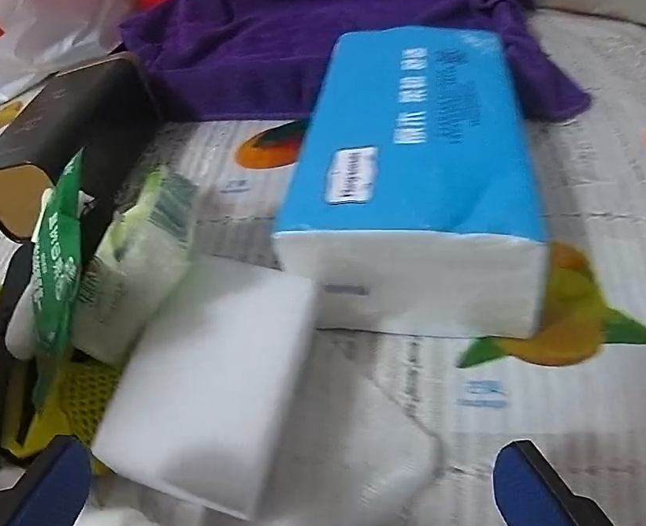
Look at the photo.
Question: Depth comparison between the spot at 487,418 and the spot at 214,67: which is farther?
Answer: The spot at 214,67

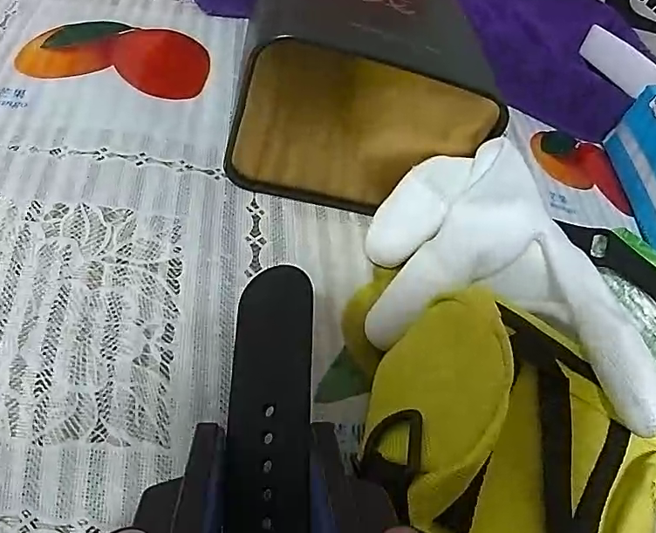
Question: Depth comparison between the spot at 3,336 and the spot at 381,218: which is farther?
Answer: The spot at 381,218

